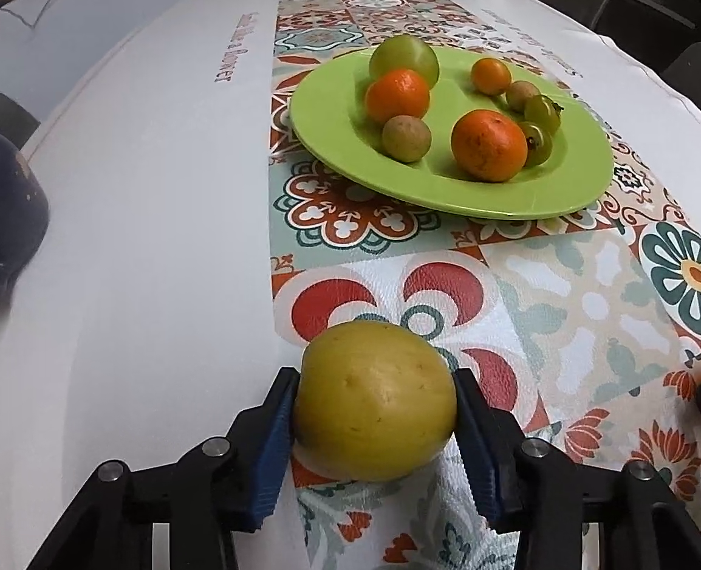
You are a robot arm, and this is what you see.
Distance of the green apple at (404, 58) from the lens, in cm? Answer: 21 centimeters
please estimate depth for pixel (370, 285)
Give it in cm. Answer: 16 centimeters
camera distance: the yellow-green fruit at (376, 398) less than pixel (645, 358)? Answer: yes
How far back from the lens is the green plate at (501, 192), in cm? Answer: 17 centimeters
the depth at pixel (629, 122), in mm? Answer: 262 millimeters
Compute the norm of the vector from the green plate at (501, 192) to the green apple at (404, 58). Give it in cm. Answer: 12 centimeters
